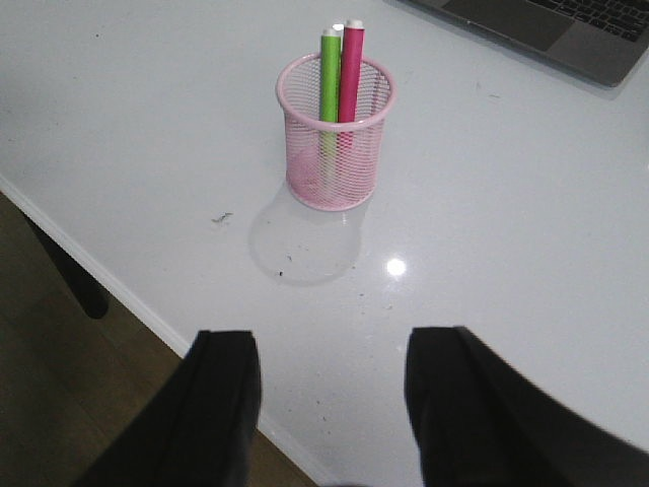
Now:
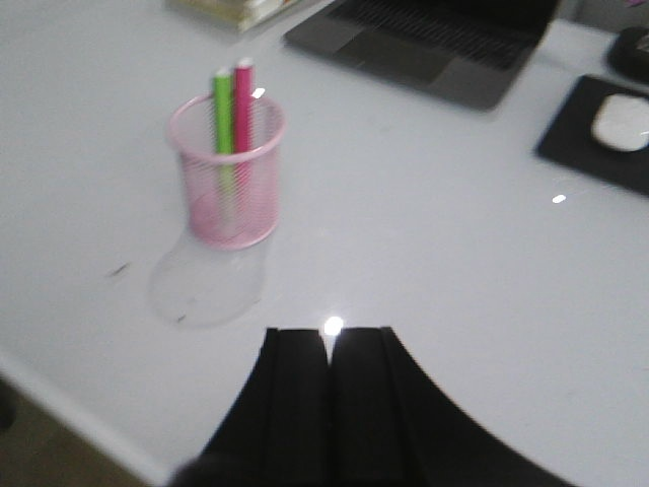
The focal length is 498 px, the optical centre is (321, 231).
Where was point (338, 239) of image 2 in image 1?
[434, 212]
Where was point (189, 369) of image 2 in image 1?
[284, 324]
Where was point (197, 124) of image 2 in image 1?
[308, 82]
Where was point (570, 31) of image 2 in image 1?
out of view
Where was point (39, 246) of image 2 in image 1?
[149, 188]
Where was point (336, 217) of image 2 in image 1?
[433, 188]
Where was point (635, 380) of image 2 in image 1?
out of view
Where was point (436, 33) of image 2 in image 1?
out of view
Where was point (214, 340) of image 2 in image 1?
[308, 299]
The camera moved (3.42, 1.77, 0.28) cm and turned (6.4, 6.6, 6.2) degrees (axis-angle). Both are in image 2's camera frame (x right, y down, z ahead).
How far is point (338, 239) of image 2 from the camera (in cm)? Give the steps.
Match in image 1: (434, 212)
Lens distortion: small
Corrected for the turn = (434, 212) rotated by (-6.4, -6.6, -6.2) degrees = (375, 259)
Parallax in x = 375 - 338 = 37 px
Pixels from centre = 375 - 321 = 54 px
Depth = (focal length * move right - pixels from centre * move ahead) / parallax = (498 * 3.42 - 54 * 0.28) / 37 = (1703.16 - 15.12) / 37 = 1688.04 / 37 = 45.6 cm
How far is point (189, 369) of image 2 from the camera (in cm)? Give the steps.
Match in image 1: (284, 324)
Lens distortion: small
Corrected for the turn = (284, 324) rotated by (-6.4, -6.6, -6.2) degrees = (238, 392)
Parallax in x = 238 - 189 = 49 px
Pixels from centre = 238 - 321 = -83 px
Depth = (focal length * move right - pixels from centre * move ahead) / parallax = (498 * 3.42 - (-83) * 0.28) / 49 = (1703.16 - (-23.24)) / 49 = 1726.4 / 49 = 35.2 cm
